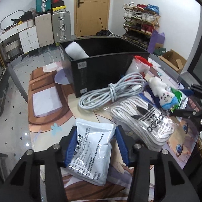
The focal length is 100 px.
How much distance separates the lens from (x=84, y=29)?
74.36 inches

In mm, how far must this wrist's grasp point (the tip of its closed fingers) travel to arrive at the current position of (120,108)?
44

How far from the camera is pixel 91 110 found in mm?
156

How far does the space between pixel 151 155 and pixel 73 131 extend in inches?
3.41

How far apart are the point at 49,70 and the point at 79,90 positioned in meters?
0.142

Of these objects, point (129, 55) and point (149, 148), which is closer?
point (149, 148)

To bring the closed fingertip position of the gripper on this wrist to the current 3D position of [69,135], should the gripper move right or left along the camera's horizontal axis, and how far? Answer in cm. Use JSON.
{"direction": "left", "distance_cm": 2.9}

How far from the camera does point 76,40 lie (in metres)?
0.191

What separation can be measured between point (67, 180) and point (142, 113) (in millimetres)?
136

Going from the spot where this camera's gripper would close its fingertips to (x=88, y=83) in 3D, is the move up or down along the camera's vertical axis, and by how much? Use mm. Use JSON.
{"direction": "up", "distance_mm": 67}

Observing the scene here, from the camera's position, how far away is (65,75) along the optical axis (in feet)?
0.695

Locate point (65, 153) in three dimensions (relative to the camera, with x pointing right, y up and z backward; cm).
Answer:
(-2.9, -4.4, -6.7)

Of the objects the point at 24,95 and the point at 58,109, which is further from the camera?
the point at 24,95

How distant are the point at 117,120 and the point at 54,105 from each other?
4.43 inches

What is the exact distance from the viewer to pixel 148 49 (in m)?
1.231

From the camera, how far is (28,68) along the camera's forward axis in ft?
3.360

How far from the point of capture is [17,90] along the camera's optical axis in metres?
0.750

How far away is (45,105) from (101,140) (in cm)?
12.0

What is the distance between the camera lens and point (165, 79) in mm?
250

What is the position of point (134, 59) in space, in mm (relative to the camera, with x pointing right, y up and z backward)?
(64, 77, -160)

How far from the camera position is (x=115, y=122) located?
146mm

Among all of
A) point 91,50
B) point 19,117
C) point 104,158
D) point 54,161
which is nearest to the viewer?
point 54,161

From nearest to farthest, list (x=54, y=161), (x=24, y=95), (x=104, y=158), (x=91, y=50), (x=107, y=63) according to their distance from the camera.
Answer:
1. (x=54, y=161)
2. (x=104, y=158)
3. (x=107, y=63)
4. (x=91, y=50)
5. (x=24, y=95)

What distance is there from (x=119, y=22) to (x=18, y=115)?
2632mm

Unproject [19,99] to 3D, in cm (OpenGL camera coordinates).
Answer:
(-79.7, 2.2, -68.1)

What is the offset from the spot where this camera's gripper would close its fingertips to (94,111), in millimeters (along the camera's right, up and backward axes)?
(-6, 21, -26)

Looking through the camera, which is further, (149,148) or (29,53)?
(29,53)
